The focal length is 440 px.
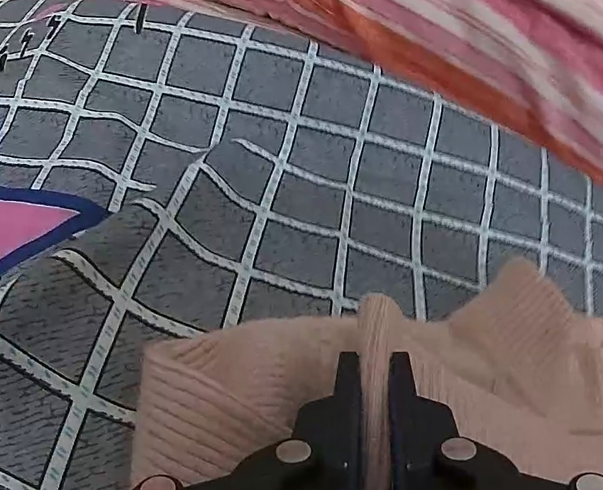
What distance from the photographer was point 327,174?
24.9 cm

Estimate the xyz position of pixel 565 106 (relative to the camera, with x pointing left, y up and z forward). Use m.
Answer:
(-0.201, 0.110, 0.281)

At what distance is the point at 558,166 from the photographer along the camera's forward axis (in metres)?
0.265

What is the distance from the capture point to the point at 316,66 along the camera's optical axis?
0.832 ft

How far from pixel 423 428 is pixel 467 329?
4.18 inches

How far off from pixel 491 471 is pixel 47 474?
121mm

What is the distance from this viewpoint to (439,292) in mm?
215

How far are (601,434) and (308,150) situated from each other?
220 mm

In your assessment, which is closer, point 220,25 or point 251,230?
point 251,230

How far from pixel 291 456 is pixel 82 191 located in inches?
6.35

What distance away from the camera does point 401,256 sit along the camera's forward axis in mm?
224

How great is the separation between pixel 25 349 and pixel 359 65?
237 mm

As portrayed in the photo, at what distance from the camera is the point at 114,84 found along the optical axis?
0.763 ft

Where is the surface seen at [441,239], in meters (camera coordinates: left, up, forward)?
(-0.080, 0.003, 0.240)

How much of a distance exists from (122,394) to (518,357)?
163 mm

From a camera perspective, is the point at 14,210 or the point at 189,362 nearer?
the point at 189,362

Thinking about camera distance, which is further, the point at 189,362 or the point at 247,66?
the point at 247,66

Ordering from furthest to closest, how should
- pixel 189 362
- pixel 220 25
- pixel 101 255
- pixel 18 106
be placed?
pixel 220 25 > pixel 18 106 > pixel 101 255 > pixel 189 362

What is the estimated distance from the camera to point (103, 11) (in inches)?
9.46

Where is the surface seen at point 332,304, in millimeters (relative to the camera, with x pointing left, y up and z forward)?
(-13, -26, 189)

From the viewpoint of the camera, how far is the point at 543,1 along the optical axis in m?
0.246

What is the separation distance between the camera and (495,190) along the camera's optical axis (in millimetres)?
251

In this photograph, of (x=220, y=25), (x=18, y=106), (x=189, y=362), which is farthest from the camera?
(x=220, y=25)
